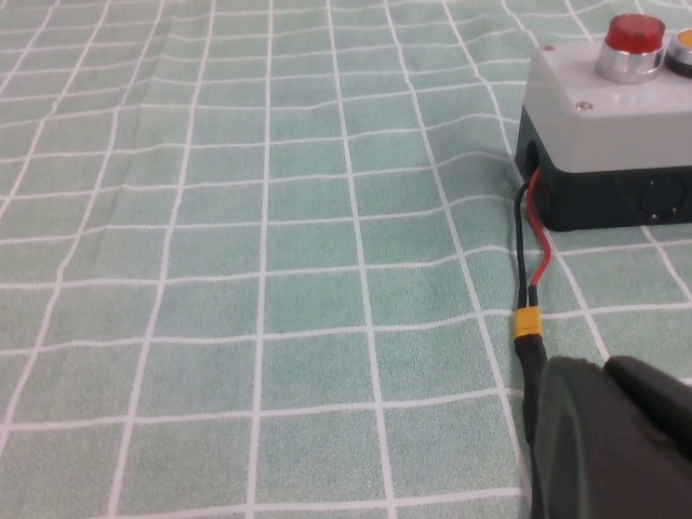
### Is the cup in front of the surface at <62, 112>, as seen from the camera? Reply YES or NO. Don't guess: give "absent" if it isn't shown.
absent

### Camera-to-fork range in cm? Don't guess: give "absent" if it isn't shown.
absent

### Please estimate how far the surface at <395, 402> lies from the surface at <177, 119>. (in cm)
27.6

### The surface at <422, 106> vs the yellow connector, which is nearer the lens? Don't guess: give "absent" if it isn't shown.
yellow connector

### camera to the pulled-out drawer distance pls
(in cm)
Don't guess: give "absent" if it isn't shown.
absent

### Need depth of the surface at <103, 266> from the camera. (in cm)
34.2

